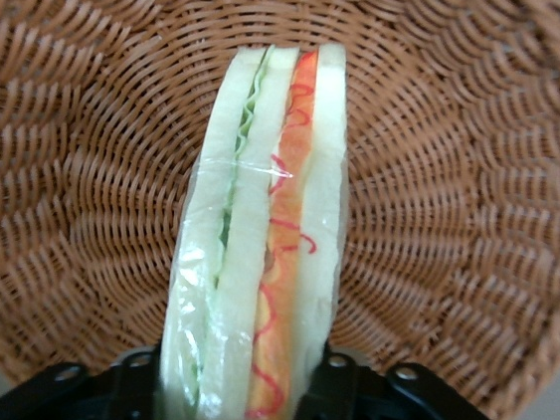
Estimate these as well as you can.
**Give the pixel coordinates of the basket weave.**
(69,169)

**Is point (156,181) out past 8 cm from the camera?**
Yes

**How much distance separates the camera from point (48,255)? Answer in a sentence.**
I'd say 20.4 cm.

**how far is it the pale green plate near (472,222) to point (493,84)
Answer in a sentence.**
This photo doesn't show any pale green plate.

